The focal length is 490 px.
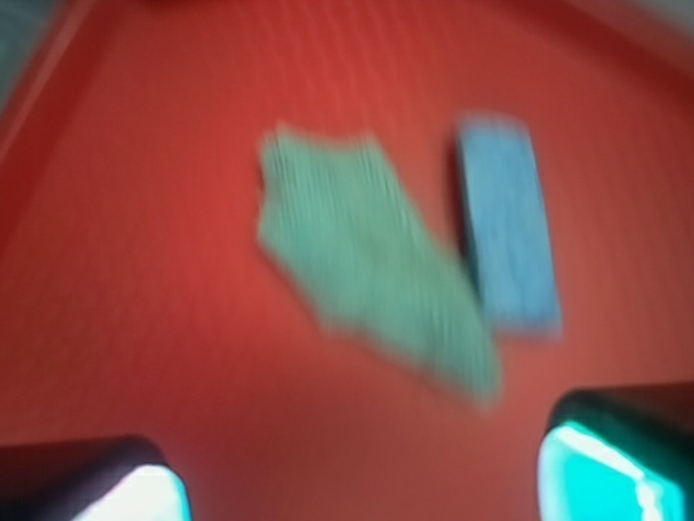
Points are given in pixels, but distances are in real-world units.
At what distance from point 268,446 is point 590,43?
190mm

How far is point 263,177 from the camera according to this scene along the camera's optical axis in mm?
167

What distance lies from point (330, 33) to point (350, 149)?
5.2 centimetres

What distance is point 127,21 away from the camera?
0.190 metres

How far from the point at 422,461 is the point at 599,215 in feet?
0.357

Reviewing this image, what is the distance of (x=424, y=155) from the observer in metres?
0.178

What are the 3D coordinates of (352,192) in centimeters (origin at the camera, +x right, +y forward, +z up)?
(0.2, 16.1, 2.2)

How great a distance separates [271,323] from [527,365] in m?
0.092

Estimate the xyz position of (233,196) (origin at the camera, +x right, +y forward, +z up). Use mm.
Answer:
(-42, 180, 23)

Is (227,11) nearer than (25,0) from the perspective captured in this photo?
Yes

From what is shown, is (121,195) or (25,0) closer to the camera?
(121,195)

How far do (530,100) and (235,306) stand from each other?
0.432 feet

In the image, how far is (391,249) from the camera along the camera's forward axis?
6.02 inches

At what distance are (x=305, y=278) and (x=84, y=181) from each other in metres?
0.095

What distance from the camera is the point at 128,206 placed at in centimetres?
18.1

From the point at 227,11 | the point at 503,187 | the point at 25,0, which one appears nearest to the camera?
the point at 503,187

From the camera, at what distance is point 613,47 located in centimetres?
17.7

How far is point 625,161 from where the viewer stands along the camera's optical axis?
0.174 m

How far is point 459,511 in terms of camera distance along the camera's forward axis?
160 millimetres

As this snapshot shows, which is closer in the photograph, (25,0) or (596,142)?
(596,142)

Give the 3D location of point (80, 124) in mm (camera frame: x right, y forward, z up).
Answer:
(-102, 186, 52)

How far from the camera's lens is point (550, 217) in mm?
173

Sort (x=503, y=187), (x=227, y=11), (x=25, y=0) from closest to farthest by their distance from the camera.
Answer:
(x=503, y=187) → (x=227, y=11) → (x=25, y=0)
